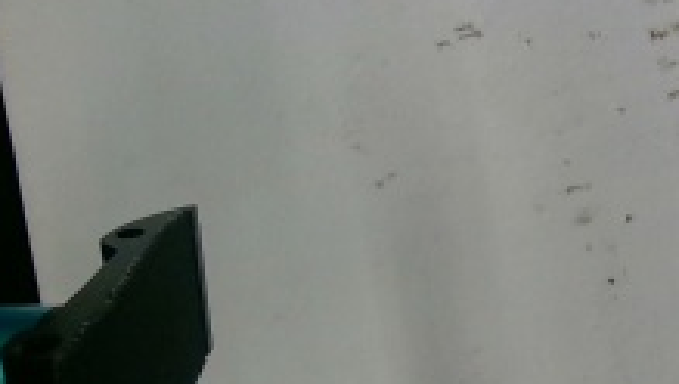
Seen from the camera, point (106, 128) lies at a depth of 23.9 centimeters.
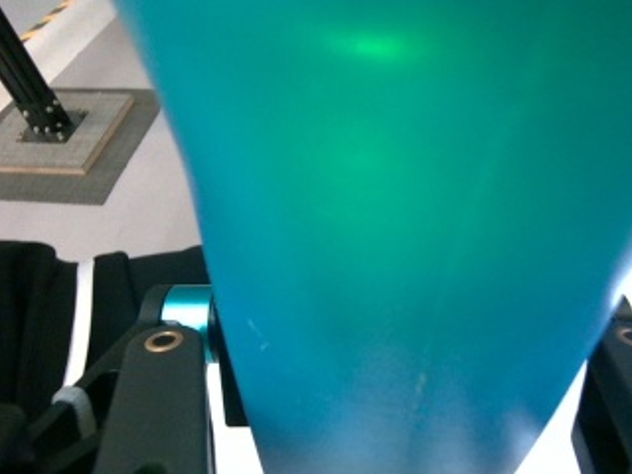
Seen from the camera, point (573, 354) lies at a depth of 6.4 centimeters.
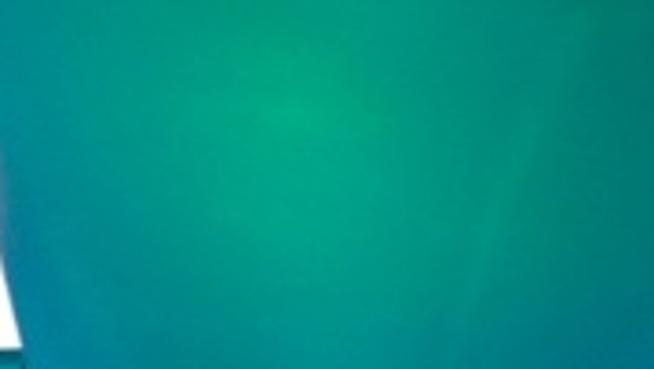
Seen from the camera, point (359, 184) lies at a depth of 4.5 centimeters.
